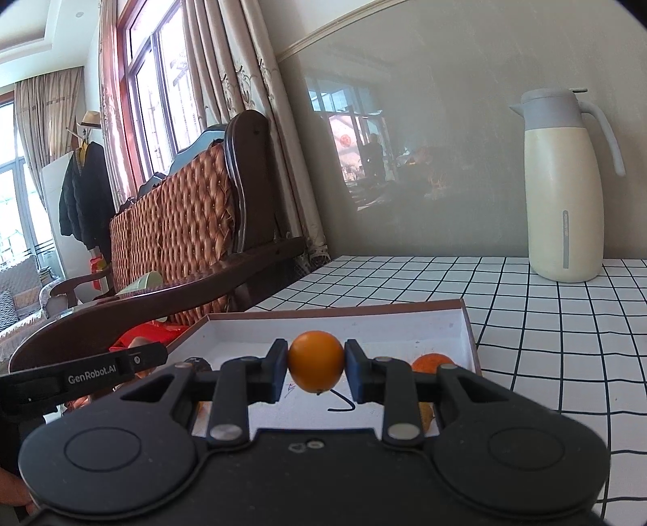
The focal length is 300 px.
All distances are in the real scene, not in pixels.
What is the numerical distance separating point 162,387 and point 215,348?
33.1 centimetres

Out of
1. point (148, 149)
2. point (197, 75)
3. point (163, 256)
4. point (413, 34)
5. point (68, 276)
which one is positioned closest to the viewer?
point (413, 34)

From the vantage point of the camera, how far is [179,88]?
1186mm

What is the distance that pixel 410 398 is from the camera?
0.230 ft

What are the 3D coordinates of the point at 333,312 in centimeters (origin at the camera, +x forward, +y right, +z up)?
(33.4, 1.8, -4.2)

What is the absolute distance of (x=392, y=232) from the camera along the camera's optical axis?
63.7cm

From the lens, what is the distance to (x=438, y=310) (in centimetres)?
28.4

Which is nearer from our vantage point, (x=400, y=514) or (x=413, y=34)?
(x=400, y=514)

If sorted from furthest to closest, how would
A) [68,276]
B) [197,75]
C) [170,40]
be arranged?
[68,276], [170,40], [197,75]

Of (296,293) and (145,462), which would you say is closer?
(145,462)

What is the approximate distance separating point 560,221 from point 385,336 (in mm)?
281

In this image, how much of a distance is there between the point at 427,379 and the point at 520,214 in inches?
19.94

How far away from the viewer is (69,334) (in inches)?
12.83

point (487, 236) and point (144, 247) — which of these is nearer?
point (487, 236)

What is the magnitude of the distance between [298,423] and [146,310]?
33.2cm

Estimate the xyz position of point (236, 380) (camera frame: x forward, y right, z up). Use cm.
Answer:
(8.0, -2.3, -3.0)

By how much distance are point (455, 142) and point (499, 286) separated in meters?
0.282

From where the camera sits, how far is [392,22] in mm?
438

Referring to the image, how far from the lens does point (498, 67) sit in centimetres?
36.1

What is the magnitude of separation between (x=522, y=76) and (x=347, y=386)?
55.3 centimetres

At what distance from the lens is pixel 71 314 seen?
0.333 metres

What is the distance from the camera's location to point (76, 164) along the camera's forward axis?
1.645 metres

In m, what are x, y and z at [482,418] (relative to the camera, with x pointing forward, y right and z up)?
(0.056, 0.038, -0.033)
